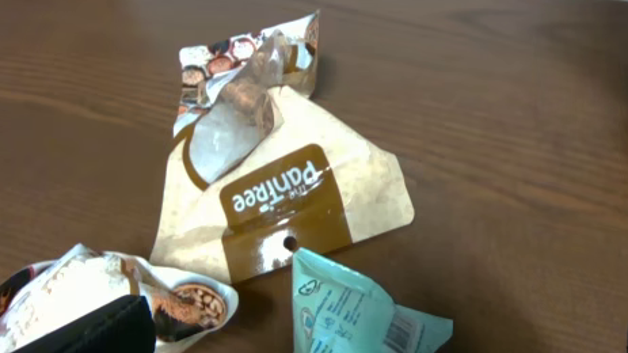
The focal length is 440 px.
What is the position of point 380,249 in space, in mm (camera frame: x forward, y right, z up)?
(262, 40, -43)

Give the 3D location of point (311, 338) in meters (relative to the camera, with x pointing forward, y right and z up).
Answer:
(0.180, -0.001, -0.065)

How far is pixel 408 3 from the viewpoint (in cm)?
47.9

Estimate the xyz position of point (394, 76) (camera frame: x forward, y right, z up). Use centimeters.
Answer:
(38.4, 7.2, 8.8)

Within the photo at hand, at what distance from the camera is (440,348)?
21.9 cm

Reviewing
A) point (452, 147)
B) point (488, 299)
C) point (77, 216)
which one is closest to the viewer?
point (488, 299)

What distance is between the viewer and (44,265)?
21.7 centimetres

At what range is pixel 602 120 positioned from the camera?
0.330m

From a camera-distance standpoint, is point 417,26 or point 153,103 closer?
point 153,103

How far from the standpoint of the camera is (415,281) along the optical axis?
9.68 inches

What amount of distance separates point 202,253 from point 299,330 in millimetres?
83

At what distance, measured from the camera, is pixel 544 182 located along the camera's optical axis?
11.40 inches

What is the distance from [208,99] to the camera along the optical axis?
35.6 centimetres

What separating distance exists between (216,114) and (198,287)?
0.541ft

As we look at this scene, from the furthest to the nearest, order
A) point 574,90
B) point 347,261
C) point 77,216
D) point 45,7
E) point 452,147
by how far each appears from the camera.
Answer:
point 45,7 → point 574,90 → point 452,147 → point 77,216 → point 347,261

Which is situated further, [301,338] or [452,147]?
[452,147]

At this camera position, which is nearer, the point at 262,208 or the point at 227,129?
the point at 262,208

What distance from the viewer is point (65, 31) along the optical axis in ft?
1.517

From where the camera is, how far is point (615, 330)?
0.711 feet

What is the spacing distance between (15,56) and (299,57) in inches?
11.28

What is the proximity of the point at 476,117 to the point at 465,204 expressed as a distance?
0.310 feet

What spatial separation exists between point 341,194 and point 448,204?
0.078 meters

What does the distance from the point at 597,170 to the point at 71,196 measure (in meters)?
0.362
